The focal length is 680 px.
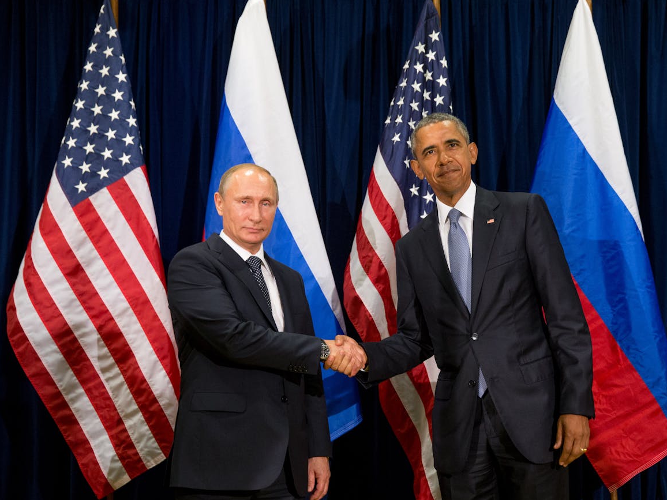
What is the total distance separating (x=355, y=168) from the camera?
145 inches

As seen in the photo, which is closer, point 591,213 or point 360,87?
point 591,213

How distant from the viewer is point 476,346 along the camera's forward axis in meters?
2.26

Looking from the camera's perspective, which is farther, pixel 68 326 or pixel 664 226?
pixel 664 226

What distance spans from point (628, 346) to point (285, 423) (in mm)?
1646

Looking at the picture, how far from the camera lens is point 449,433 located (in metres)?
2.27

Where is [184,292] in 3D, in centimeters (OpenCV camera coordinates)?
(-50, 14, 231)

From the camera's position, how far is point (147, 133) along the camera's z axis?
3.68 metres

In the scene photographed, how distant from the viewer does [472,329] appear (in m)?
2.28

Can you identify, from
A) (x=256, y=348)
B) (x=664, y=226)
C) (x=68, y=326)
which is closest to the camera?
(x=256, y=348)

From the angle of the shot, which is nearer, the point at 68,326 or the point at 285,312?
the point at 285,312

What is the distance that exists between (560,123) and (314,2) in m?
1.51

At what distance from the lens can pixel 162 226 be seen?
3632 millimetres

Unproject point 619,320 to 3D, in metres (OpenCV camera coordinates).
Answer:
(1.28, 0.32, 3.00)

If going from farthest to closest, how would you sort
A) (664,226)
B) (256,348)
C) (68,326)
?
(664,226)
(68,326)
(256,348)

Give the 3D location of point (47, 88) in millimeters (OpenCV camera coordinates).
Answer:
(-1510, -855, 3671)

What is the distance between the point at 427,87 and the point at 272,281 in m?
1.41

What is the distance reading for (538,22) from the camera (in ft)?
12.1

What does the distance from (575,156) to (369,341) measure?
128cm

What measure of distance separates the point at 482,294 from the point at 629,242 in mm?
1125

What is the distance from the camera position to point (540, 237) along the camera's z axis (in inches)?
89.6

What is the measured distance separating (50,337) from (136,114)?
1.27 meters

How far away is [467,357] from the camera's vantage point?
7.48 ft
